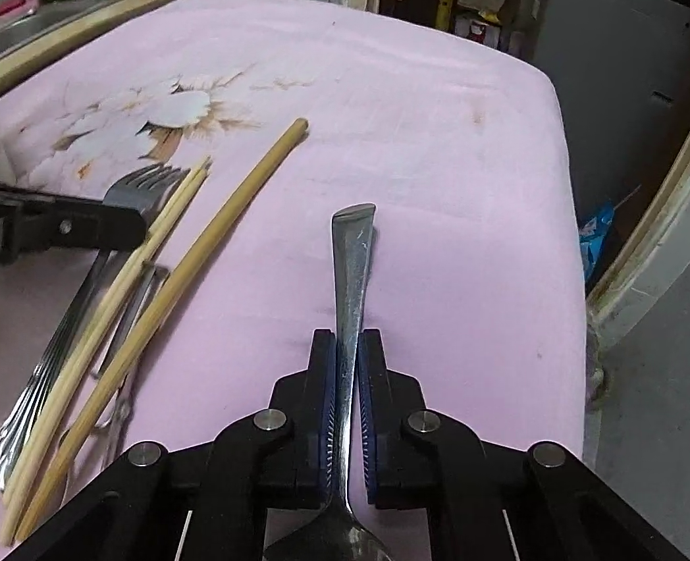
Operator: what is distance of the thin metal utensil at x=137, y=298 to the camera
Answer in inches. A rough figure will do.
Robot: 6
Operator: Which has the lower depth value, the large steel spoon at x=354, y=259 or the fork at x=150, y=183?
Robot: large steel spoon
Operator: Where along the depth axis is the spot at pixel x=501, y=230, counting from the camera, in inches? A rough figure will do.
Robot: 7
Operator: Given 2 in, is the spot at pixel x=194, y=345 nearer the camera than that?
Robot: No
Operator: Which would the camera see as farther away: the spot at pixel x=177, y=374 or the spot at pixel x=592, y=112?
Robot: spot at pixel x=592, y=112
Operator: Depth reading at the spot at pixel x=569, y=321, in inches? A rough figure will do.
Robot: 6
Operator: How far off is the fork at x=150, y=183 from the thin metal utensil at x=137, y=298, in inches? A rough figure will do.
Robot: 3
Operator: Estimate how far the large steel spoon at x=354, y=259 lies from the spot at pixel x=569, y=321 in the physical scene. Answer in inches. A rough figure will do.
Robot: 3
